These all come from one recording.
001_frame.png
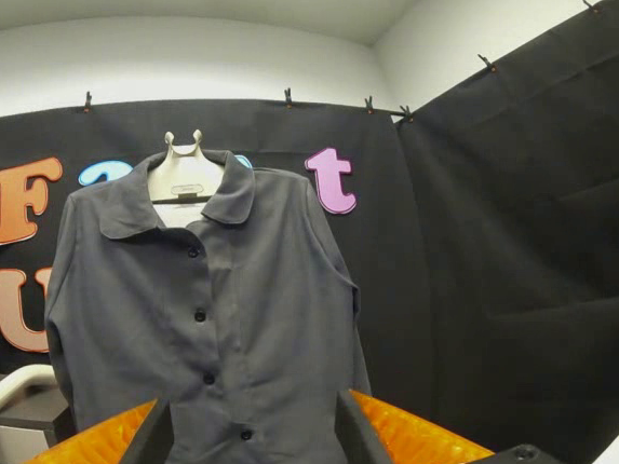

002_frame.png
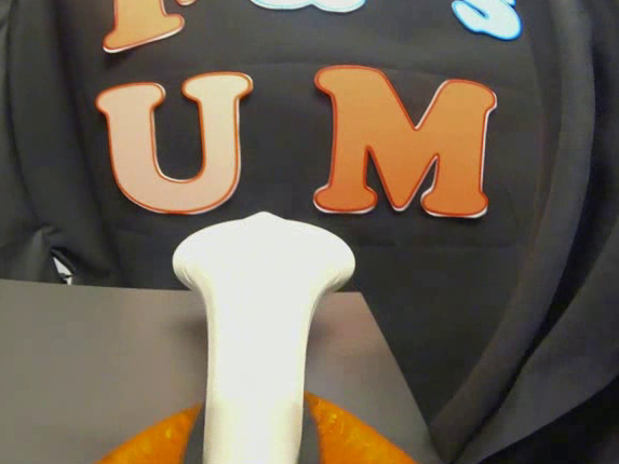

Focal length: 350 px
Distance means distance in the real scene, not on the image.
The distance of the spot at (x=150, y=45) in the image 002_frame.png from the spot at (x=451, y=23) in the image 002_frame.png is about 65 cm.
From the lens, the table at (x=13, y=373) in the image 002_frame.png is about 14 cm away.
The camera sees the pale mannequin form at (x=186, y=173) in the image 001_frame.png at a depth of 52 cm.
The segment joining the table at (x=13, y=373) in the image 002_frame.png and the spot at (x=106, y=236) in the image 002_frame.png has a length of 74 cm.
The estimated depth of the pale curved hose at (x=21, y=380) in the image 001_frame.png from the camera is 39 cm.
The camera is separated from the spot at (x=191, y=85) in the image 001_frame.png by 129 cm.
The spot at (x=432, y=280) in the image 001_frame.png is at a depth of 120 cm.
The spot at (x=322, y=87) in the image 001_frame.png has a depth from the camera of 156 cm.
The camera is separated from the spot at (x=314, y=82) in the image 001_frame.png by 156 cm.
